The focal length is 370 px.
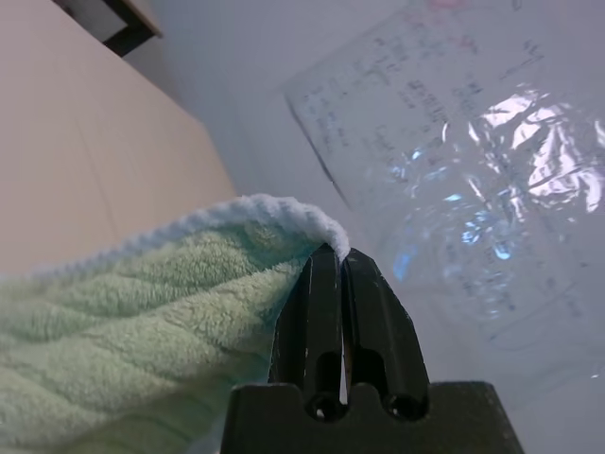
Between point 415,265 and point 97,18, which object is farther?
point 97,18

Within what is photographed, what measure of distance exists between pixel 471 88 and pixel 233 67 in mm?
919

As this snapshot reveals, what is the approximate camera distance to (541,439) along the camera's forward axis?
108.6cm

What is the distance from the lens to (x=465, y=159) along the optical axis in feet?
4.08

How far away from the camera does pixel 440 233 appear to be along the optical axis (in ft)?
4.04

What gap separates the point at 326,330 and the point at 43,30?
0.72 meters

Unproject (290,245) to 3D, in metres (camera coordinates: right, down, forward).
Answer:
(-0.003, 0.005, 0.128)

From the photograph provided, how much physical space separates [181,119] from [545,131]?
114.6 centimetres

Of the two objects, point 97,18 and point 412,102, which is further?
point 97,18

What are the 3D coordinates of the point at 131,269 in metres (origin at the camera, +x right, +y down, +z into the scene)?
(-0.062, 0.014, 0.137)

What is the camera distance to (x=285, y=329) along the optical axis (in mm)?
89

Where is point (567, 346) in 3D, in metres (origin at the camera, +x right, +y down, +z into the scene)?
(0.806, 0.346, 1.110)

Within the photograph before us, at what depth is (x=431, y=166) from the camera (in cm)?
126.6

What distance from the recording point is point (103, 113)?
61.7cm

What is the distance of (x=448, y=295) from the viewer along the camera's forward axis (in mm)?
1197

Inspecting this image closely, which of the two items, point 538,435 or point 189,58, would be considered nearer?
point 538,435

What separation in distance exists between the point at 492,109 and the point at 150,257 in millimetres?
1383

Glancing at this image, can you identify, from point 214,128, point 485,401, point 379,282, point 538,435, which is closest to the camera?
point 485,401

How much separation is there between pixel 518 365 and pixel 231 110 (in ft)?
4.45

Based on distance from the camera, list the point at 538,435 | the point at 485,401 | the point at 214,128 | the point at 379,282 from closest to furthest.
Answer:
the point at 485,401 < the point at 379,282 < the point at 538,435 < the point at 214,128

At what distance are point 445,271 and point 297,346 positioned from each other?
1.23 meters

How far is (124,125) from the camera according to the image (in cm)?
67.2

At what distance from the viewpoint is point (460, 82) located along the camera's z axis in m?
1.28
